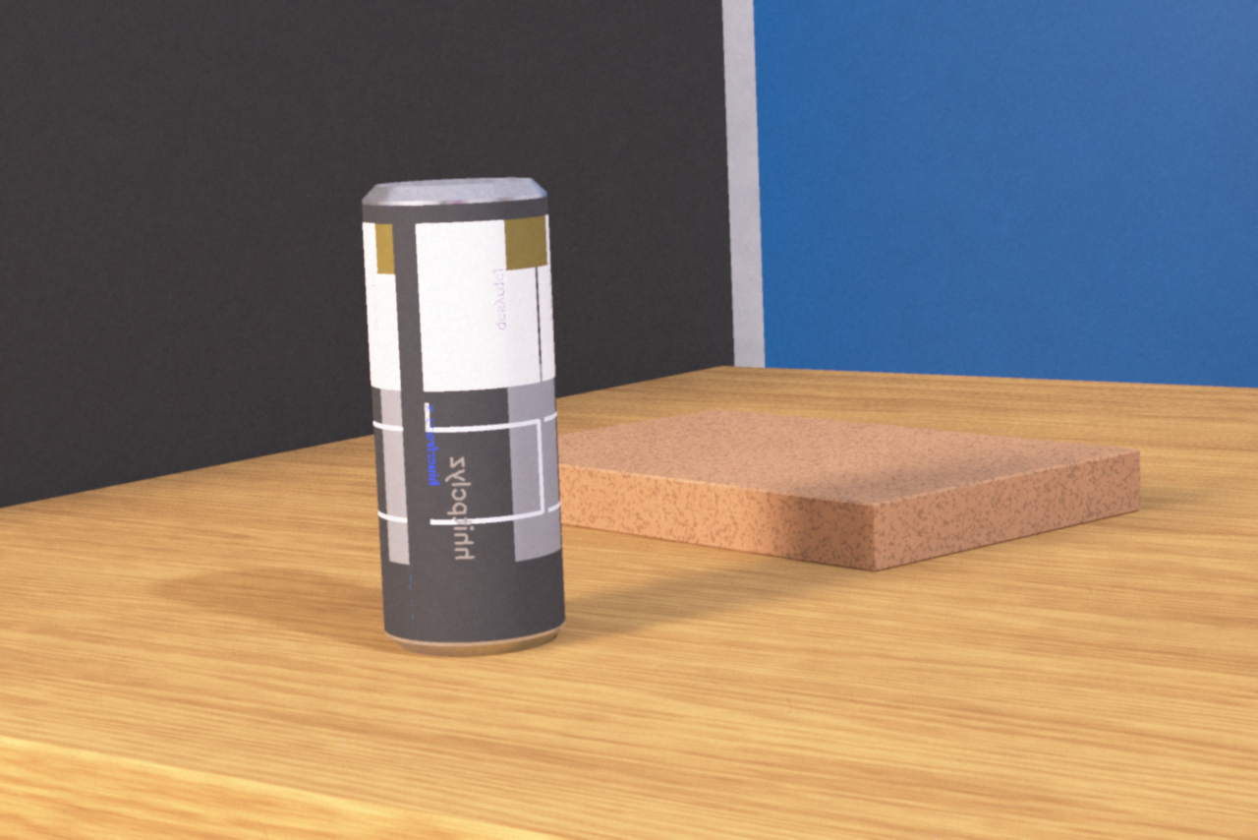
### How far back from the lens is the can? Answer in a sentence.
That's 73.0 cm.

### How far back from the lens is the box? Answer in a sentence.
That's 87.7 cm.

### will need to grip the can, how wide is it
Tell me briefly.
Best guess: 5.2 cm.

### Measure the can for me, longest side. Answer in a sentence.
I'd guess 13.5 cm.

